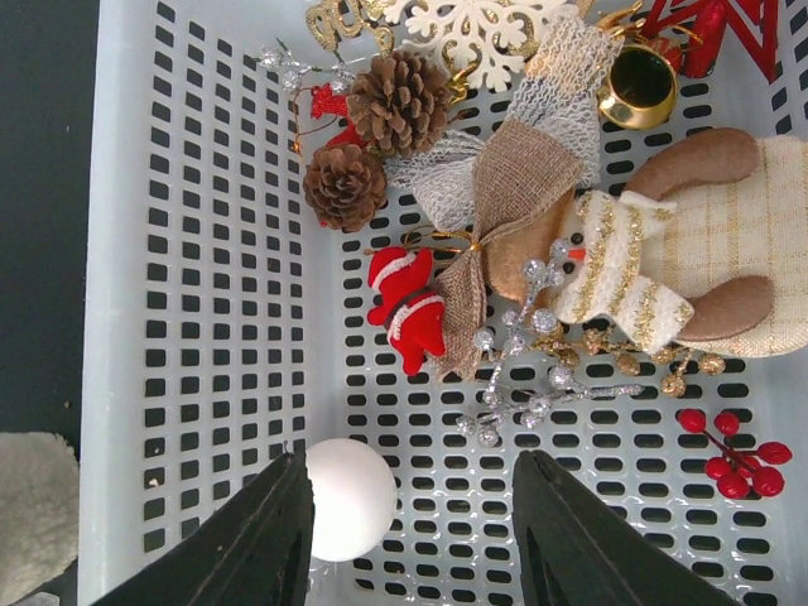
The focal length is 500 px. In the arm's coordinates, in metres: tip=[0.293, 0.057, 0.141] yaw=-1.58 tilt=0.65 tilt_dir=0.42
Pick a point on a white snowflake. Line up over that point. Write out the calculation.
White snowflake: pixel (486, 32)
Where the gripper would land: (496, 418)
Offset right in the picture ≈ 0.002 m
Offset up in the picture ≈ 0.166 m
Picture right, in the arm's axes = (cos(yaw), sin(yaw)) = (cos(-1.58), sin(-1.58)) = (-0.009, -1.000)
Picture up, in the arm's axes = (-sin(yaw), cos(yaw)) = (1.000, -0.009)
Move = offset right × picture right + offset up × picture up = 0.002 × (-0.009, -1.000) + 0.166 × (1.000, -0.009) = (0.166, -0.003) m
New position = tip + move = (0.293, 0.057) + (0.166, -0.003) = (0.459, 0.054) m
Length of the move = √(0.166² + (-0.003)²) = 0.166 m
Lined up to begin with (within 0.02 m)? 0.166 ≥ 0.02, so no
